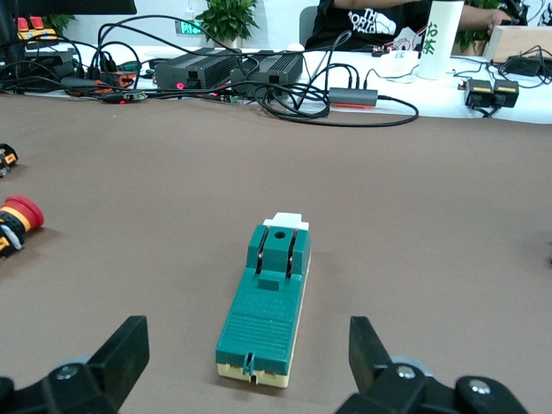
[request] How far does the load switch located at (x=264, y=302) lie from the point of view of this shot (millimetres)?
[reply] 224 millimetres
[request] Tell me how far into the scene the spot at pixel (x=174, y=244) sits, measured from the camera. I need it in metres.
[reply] 0.324 metres
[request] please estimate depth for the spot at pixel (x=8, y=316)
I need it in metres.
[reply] 0.254 metres
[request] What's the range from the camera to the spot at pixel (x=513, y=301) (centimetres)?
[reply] 26.2 centimetres
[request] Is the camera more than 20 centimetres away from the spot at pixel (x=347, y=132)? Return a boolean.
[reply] true
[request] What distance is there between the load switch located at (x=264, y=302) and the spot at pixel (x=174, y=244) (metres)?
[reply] 0.136 metres
